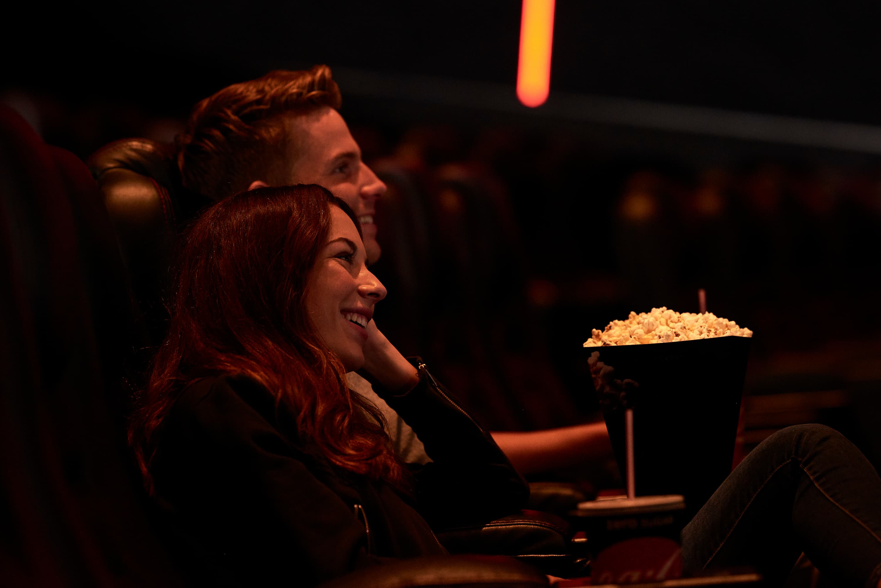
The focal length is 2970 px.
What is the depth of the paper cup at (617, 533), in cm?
261.7
